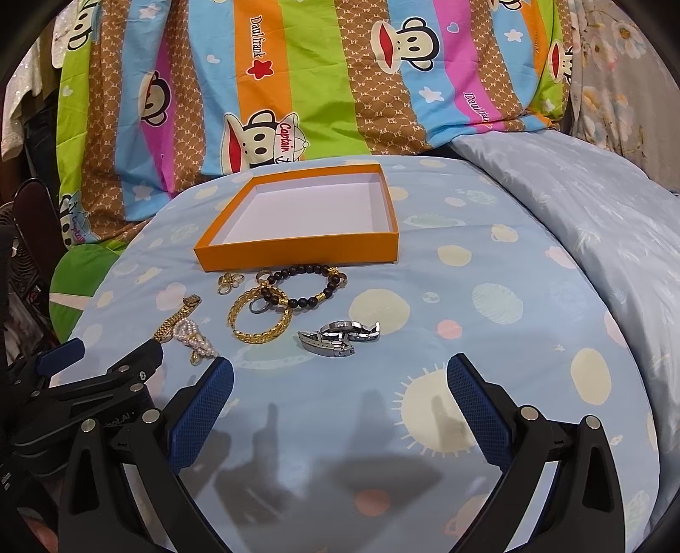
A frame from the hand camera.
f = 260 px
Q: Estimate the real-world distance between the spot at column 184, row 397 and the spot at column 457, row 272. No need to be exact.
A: 0.23 m.
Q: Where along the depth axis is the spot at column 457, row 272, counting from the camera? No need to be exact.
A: 0.23 m.
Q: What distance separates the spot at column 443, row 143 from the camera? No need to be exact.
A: 0.49 m.
